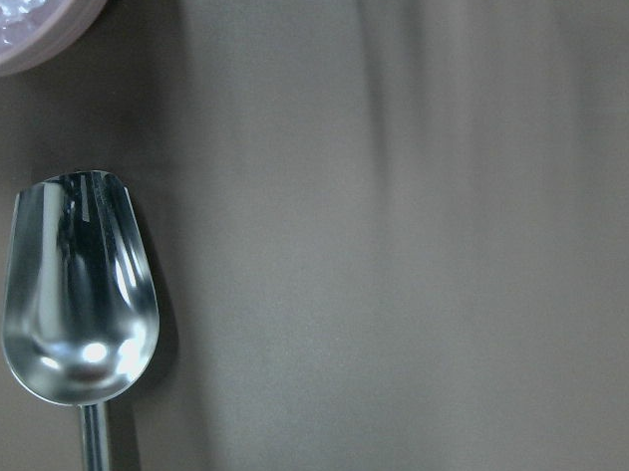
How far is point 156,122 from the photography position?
30.8cm

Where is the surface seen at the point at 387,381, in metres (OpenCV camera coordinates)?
(0.054, 0.109, 0.344)

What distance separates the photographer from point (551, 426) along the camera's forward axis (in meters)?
0.358

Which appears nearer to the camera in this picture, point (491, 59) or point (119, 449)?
point (491, 59)

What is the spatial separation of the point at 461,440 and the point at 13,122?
0.392 metres

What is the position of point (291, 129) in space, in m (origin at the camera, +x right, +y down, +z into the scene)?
(-0.016, -0.072, 0.314)

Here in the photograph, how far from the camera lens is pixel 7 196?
309 millimetres

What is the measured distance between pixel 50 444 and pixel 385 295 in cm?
26.7

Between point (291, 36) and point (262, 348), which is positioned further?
point (262, 348)

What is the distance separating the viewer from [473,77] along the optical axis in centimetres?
31.5

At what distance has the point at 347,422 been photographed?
0.347 m

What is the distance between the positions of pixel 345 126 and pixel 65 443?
305mm

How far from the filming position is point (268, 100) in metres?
0.310

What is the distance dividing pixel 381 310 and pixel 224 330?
114mm

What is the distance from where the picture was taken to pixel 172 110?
0.307 metres

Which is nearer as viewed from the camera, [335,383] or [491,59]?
[491,59]

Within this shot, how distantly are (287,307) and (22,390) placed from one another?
0.651 ft

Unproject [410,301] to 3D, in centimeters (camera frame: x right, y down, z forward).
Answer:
(7.0, 4.8, 33.6)

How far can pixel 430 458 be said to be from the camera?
35.6 cm

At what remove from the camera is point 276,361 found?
1.105 feet

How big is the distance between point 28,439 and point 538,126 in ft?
1.407
